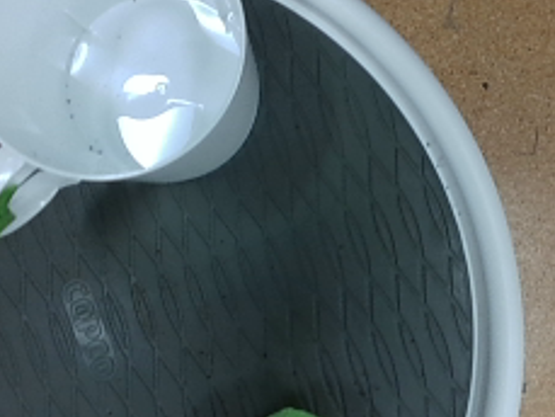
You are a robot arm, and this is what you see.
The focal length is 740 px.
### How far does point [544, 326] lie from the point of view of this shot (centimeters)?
42.9 cm

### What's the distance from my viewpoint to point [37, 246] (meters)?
0.273 m

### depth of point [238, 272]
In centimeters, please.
26.8 cm

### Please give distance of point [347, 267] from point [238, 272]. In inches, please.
1.5 in

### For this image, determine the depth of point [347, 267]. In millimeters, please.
265 mm

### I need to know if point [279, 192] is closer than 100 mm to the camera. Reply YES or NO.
NO

